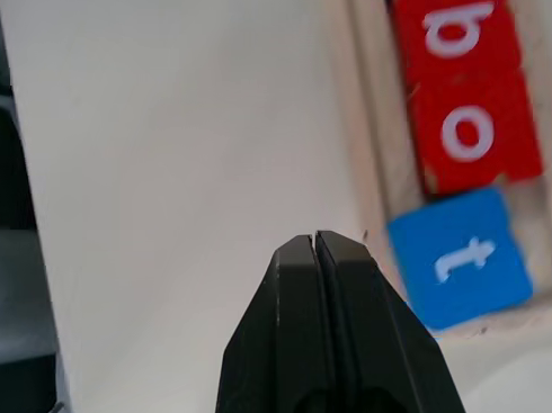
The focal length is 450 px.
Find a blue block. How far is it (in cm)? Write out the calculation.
Pixel: (462, 268)
Endpoints: (441, 203), (478, 315)
Size in pixels = √((478 − 441)² + (315 − 203)²) = 118 px
Real size ≈ 3.2 cm
Depth = focal length × real size / size in pixels = 450 × 3.2 / 118 = 12.2 cm
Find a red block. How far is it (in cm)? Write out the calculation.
Pixel: (474, 133)
Endpoints: (417, 143), (533, 121)
Size in pixels = √((533 − 417)² + (143 − 121)²) = 118 px
Real size ≈ 3.1 cm
Depth = focal length × real size / size in pixels = 450 × 3.1 / 118 = 11.8 cm
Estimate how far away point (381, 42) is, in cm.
13.4
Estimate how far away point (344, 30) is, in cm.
14.1
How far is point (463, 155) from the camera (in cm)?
12.0
